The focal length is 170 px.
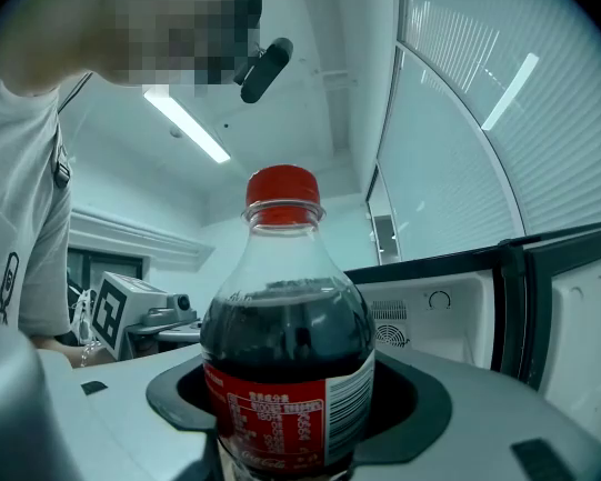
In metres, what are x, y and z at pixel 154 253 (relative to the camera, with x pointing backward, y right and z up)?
(-2.033, -2.183, -0.156)

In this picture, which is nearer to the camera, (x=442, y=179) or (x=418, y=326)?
(x=418, y=326)

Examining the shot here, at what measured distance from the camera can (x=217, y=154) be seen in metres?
1.772

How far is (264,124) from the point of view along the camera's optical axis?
209.8 cm

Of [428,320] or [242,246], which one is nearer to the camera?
[428,320]

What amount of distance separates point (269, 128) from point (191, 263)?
2.600m

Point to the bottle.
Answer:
(287, 354)

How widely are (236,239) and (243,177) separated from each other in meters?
1.183

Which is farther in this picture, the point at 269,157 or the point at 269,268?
the point at 269,157

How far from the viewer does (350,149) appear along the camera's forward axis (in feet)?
8.638

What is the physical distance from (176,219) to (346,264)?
2820 mm

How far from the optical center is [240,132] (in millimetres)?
2132

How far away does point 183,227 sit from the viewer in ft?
8.471

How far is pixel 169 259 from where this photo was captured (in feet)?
7.487

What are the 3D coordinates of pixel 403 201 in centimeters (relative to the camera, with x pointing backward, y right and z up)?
(-116.0, 77.8, 30.4)

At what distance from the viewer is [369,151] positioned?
1674mm

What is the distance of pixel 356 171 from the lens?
2571 millimetres

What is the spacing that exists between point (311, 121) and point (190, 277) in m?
3.189
